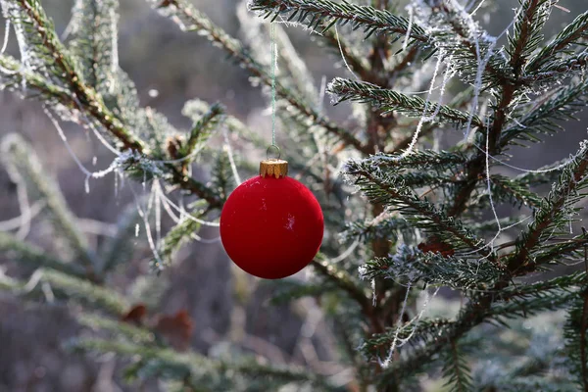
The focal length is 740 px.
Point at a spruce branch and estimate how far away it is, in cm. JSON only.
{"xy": [198, 364], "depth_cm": 69.7}
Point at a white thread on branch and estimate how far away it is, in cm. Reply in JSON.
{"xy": [230, 156], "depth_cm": 47.3}
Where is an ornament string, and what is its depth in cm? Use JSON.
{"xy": [273, 82], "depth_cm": 40.1}
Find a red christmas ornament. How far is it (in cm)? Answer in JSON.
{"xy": [271, 223], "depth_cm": 39.6}
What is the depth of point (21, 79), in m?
0.450
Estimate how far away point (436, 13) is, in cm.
34.3
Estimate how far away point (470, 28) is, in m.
0.354
